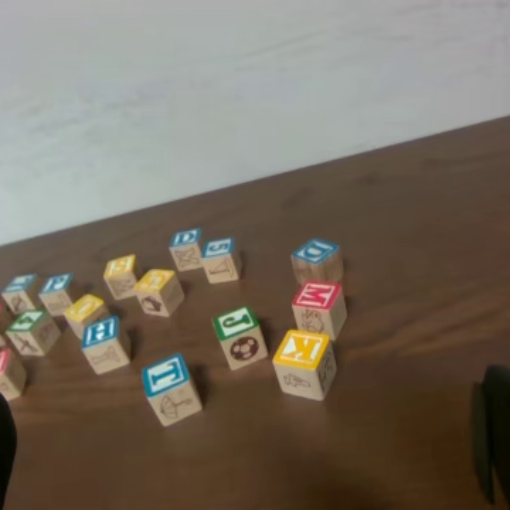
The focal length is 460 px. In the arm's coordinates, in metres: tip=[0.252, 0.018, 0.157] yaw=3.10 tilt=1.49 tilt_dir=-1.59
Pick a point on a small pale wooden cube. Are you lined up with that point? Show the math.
Small pale wooden cube: at (160, 295)
Going straight down, the gripper lands: below the image
Gap right in the image ≈ -0.101 m
Gap up in the image ≈ 0.268 m
Image right, in the arm's axes = (cos(yaw), sin(yaw)) = (cos(3.10), sin(3.10)) = (-0.999, 0.042)
Image up, in the arm's axes = (-sin(yaw), cos(yaw)) = (-0.042, -0.999)
Move = gap right × image right + gap up × image up = -0.101 × (-0.999, 0.042) + 0.268 × (-0.042, -0.999) = (0.090, -0.272) m
Target = tip + move = (0.252, 0.018) + (0.090, -0.272) = (0.342, -0.254) m
Distance to move = √(0.090² + (-0.272)²) = 0.287 m
Lined up (within 0.02 m)? 0.287 ≥ 0.02, so no
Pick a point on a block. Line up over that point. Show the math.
Block: at (302, 360)
Going straight down, the gripper lands: below the image
Gap right in the image ≈ 0.011 m
Gap up in the image ≈ 0.153 m
Image right, in the arm's axes = (cos(yaw), sin(yaw)) = (cos(3.10), sin(3.10)) = (-0.999, 0.042)
Image up, in the arm's axes = (-sin(yaw), cos(yaw)) = (-0.042, -0.999)
Move = gap right × image right + gap up × image up = 0.011 × (-0.999, 0.042) + 0.153 × (-0.042, -0.999) = (-0.017, -0.152) m
Target = tip + move = (0.252, 0.018) + (-0.017, -0.152) = (0.235, -0.134) m
Distance to move = √((-0.017)² + (-0.152)²) = 0.153 m
Lined up to begin with (within 0.02 m)? 0.153 ≥ 0.02, so no
